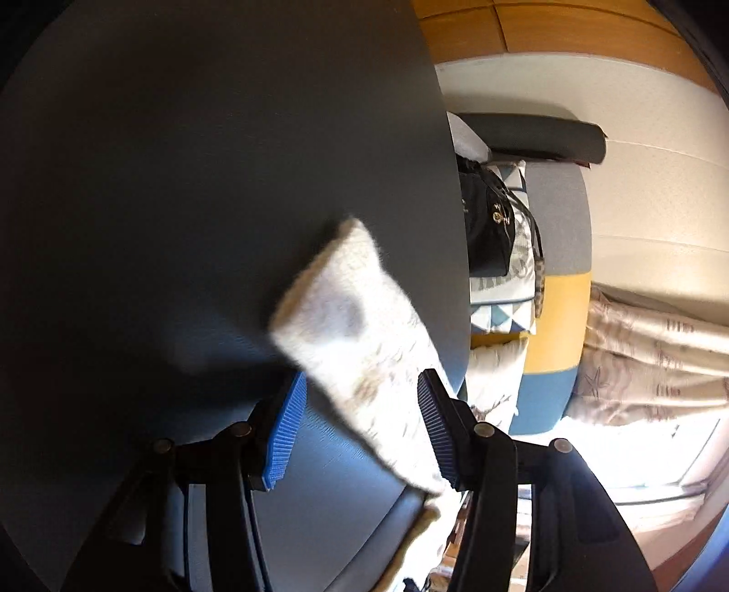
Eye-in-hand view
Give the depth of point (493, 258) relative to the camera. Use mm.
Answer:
around 602 millimeters
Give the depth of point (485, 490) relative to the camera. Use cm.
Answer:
around 5.1 centimeters
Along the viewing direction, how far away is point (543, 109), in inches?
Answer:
around 28.2 inches
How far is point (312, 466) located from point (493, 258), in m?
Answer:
around 0.613 meters
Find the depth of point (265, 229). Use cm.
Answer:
around 10.8 centimeters
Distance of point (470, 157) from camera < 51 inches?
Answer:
yes
